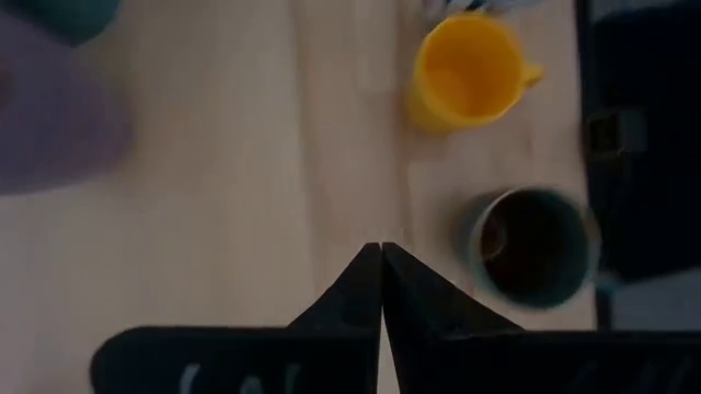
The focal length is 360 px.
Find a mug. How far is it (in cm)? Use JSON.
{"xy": [473, 76], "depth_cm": 34.3}
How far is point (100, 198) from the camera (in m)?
0.354
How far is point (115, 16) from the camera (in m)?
0.354
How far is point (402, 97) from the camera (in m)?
0.376
